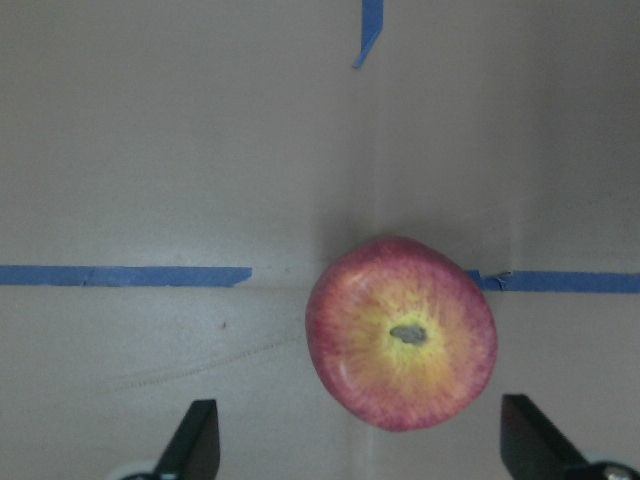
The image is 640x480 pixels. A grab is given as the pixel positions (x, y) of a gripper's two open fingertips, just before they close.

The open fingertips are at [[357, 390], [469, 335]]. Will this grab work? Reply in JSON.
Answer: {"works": false, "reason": "too_narrow"}

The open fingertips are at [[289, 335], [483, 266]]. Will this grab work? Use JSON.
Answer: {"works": true}

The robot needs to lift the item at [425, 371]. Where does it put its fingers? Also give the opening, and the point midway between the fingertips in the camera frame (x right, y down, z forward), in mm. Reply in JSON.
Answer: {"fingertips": [[294, 362], [492, 278]], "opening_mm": 90, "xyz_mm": [29, 34, 196]}

